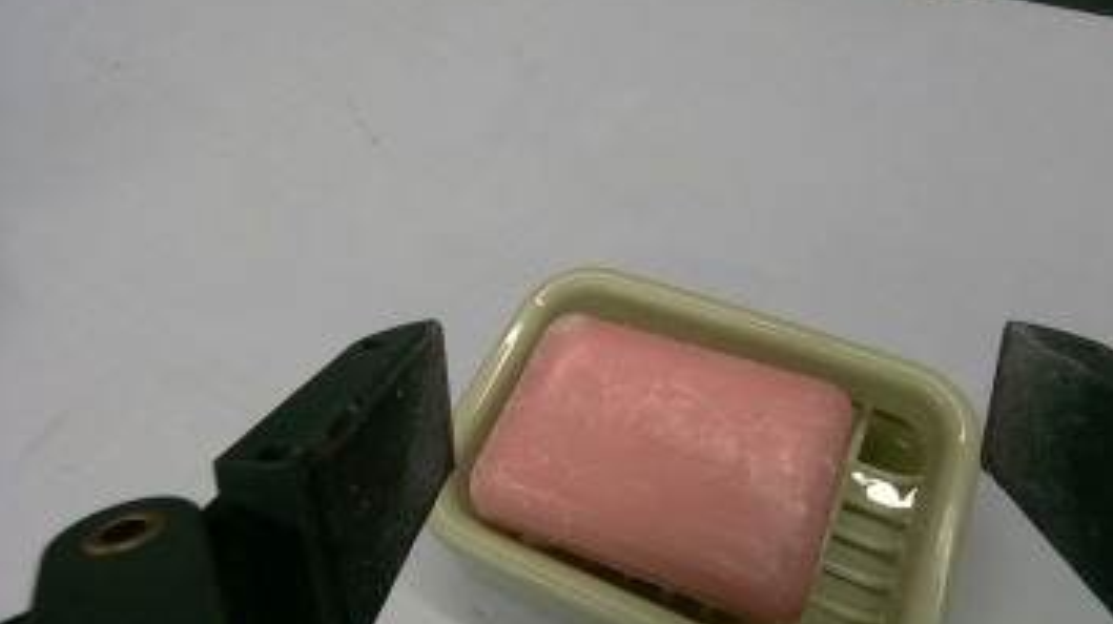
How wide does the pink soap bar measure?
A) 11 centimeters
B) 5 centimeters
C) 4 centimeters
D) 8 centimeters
B) 5 centimeters
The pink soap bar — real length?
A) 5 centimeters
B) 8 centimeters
B) 8 centimeters
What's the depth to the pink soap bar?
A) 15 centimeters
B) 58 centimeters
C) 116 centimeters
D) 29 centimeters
A) 15 centimeters
